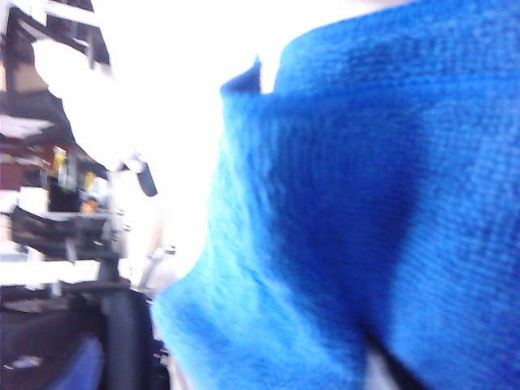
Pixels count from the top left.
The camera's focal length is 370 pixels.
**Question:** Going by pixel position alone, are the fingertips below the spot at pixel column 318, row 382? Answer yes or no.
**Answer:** No.

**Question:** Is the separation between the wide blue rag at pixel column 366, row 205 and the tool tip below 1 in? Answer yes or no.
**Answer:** No.

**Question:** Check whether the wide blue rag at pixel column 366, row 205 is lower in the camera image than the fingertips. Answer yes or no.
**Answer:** No.

